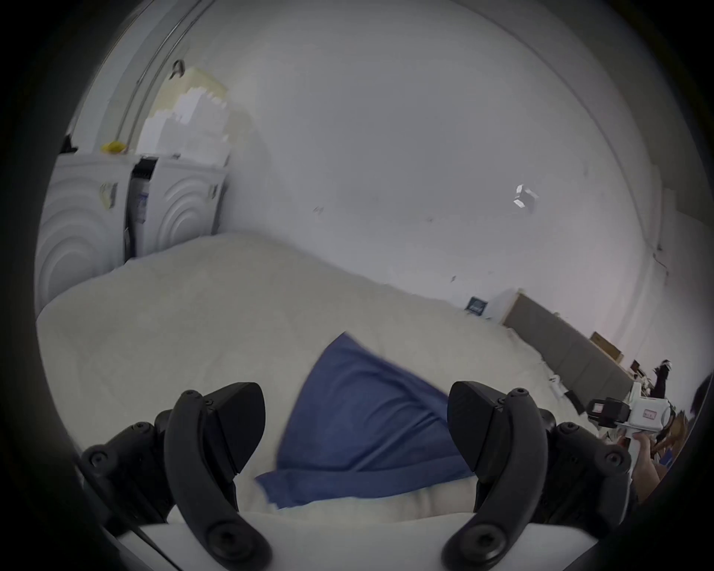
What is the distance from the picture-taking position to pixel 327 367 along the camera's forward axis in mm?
446

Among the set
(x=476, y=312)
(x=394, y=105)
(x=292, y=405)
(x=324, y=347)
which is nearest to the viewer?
(x=292, y=405)

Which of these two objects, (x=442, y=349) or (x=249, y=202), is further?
(x=249, y=202)

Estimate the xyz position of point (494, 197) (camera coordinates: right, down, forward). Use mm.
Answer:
(934, -607, 1161)

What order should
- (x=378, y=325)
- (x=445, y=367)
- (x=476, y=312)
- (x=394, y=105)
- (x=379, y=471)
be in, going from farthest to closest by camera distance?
(x=476, y=312)
(x=394, y=105)
(x=378, y=325)
(x=445, y=367)
(x=379, y=471)

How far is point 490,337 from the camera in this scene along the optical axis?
1.030 m

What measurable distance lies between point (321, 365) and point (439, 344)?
1.686ft

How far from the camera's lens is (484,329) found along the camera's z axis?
113.0 centimetres

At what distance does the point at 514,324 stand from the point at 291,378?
1563mm

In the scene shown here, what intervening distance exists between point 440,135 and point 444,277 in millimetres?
932

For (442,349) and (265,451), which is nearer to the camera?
(265,451)

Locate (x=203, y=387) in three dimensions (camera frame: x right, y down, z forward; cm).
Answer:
(-26.2, 17.3, 27.2)

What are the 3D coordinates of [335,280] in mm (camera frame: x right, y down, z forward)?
(-101, -28, 965)

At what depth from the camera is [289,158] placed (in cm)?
105.2

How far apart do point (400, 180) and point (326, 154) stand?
45.7cm

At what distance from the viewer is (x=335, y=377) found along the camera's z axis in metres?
0.429

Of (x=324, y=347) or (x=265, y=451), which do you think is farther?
(x=324, y=347)

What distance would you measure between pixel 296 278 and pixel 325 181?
0.653 metres

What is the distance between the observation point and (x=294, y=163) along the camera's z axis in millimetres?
1067

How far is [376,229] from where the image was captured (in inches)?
48.25

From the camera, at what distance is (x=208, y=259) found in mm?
640

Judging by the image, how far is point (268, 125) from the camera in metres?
0.964

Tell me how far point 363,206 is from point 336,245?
0.917 feet
